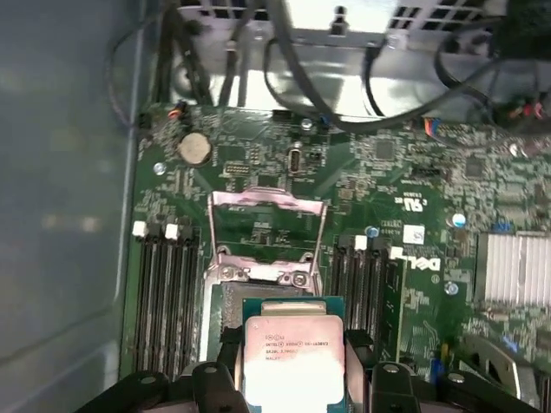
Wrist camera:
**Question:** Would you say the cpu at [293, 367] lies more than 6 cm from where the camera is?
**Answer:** yes

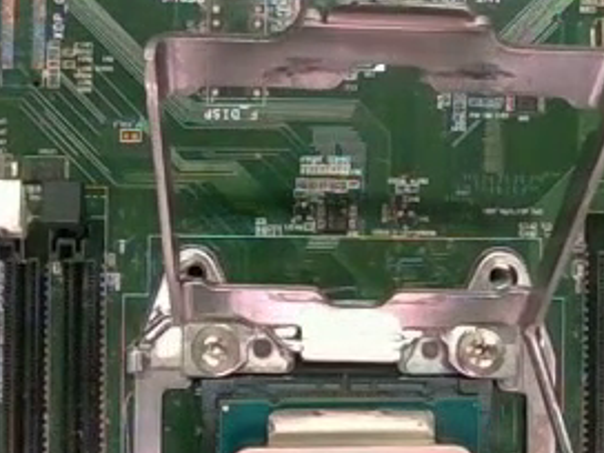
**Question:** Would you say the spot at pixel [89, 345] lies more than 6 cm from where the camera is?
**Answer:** yes

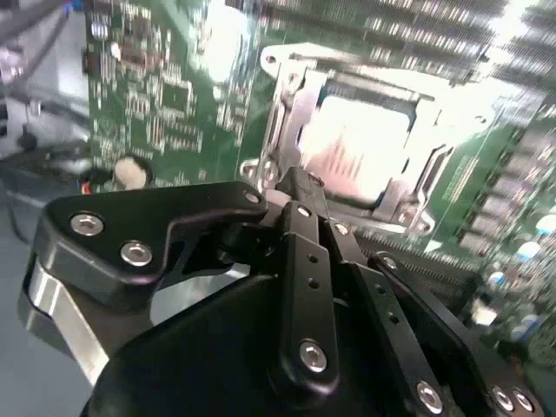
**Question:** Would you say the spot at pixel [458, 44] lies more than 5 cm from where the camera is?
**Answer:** yes

